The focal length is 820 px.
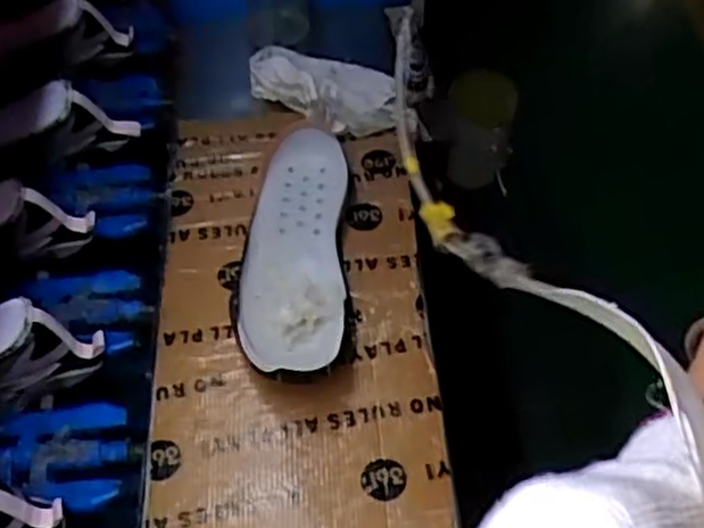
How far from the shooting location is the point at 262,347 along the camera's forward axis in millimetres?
634

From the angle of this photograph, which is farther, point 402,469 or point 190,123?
point 190,123

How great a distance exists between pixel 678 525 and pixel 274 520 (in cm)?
42.8

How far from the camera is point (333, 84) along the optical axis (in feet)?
2.516

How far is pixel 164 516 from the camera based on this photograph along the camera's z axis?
1.963 feet

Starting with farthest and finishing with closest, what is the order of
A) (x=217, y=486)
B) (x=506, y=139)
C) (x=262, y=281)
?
(x=506, y=139), (x=262, y=281), (x=217, y=486)

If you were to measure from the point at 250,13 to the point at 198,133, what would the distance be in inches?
5.21

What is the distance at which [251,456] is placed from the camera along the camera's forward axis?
626 mm

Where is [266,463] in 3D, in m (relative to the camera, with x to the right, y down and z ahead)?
(-0.065, 0.153, 0.622)

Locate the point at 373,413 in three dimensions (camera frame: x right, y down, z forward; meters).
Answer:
(0.017, 0.118, 0.646)

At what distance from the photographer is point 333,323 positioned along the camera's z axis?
652 millimetres

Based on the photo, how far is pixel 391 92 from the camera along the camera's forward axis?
78.3 cm

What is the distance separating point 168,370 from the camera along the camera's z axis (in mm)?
659

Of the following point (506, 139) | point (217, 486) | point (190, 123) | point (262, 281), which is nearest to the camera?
point (217, 486)

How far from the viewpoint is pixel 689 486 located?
0.769 ft

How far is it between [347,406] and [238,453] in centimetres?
9.3

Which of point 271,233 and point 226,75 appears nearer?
point 271,233

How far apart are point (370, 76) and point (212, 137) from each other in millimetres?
163

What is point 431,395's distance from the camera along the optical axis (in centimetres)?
65.3

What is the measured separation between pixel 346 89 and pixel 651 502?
1.995 ft

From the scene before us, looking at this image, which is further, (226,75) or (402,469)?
(226,75)

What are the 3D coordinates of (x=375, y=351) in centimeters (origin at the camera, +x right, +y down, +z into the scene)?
(1.9, 7.1, 67.4)

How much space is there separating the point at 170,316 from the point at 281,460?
156mm
